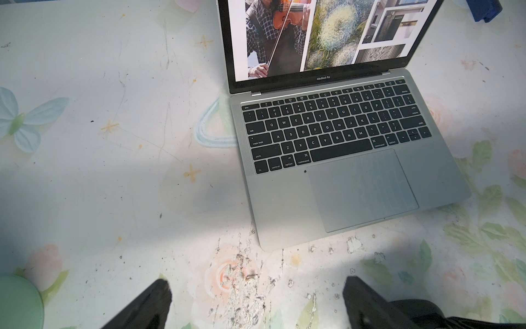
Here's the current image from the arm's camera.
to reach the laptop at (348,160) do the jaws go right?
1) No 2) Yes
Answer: 2) Yes
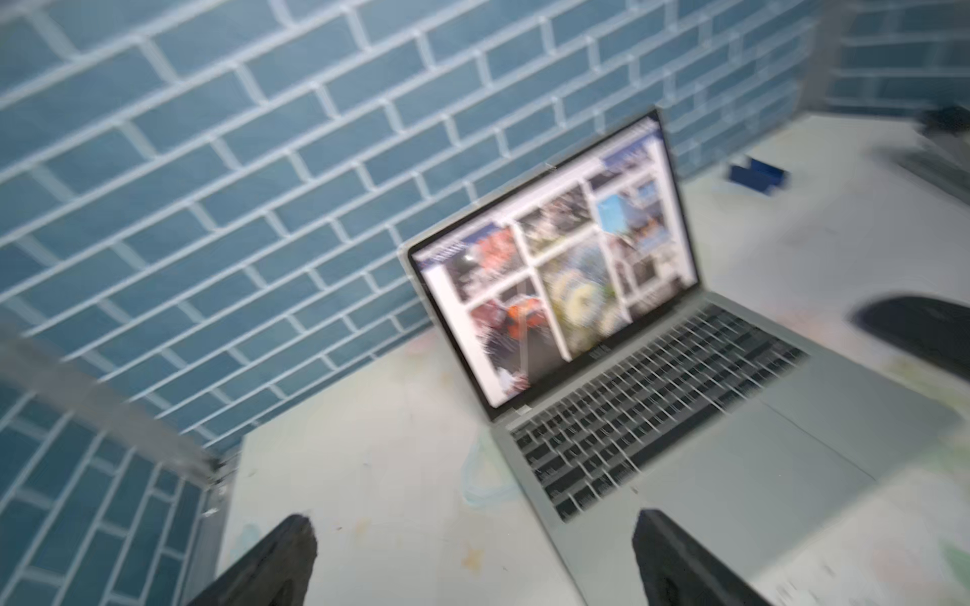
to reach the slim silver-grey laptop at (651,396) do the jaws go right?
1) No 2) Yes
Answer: 2) Yes
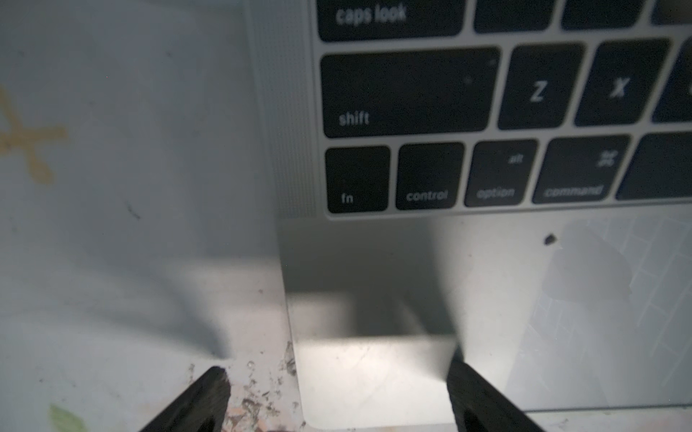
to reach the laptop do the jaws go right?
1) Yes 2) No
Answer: 1) Yes
